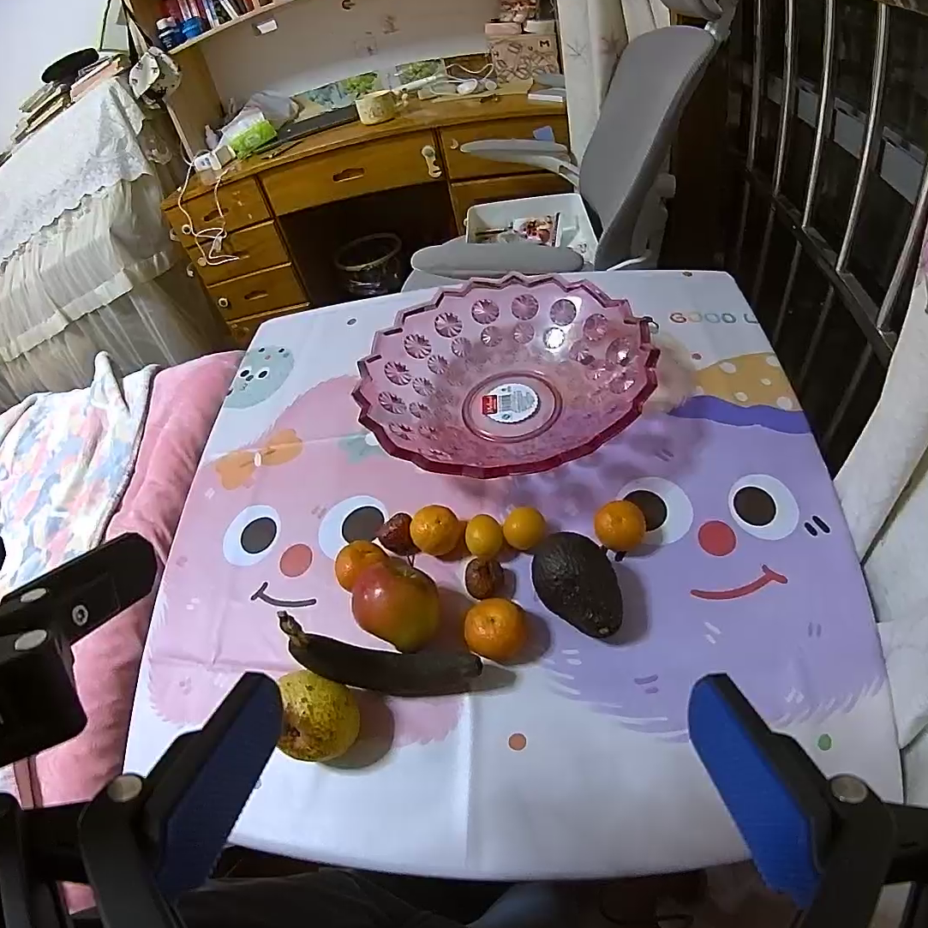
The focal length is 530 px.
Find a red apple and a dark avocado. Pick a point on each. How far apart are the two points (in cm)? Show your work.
Red apple: pixel (395, 602), depth ≈ 35.9 cm
Dark avocado: pixel (571, 571), depth ≈ 35.5 cm
Offset in the image plane ≈ 12.3 cm
Depth offset = 35.9 − 35.5 = 0.4 cm
Straight-line distance = √(offset in the image plane² + depth offset²) = √(12.3² + 0.4²) = 12.3 cm
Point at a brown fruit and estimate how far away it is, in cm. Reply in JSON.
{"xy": [481, 575], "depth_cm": 39.5}
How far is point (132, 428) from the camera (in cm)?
81.6
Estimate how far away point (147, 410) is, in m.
0.848
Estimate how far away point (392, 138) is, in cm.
101.1
